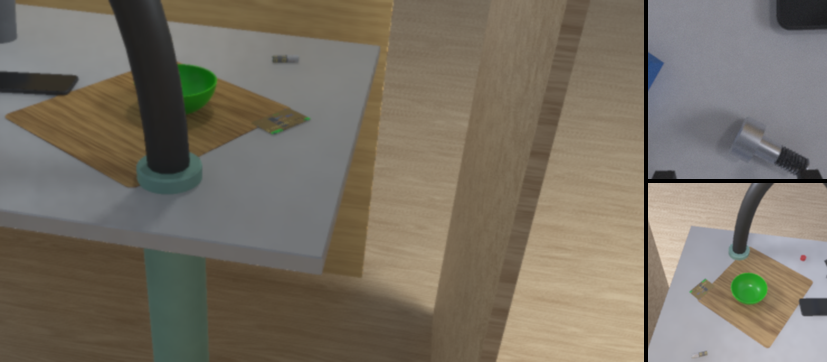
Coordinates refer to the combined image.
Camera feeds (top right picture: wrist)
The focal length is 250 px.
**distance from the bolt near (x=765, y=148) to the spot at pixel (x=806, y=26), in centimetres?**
roughly 8.8 cm

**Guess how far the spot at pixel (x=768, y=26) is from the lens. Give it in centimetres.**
roughly 18.2 cm

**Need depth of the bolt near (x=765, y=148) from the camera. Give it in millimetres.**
roughly 169 mm

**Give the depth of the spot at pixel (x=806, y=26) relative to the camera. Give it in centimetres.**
roughly 16.9 cm

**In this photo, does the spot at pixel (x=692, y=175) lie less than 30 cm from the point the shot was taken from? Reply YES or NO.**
YES

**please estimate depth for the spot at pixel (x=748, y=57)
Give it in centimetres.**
roughly 18.7 cm

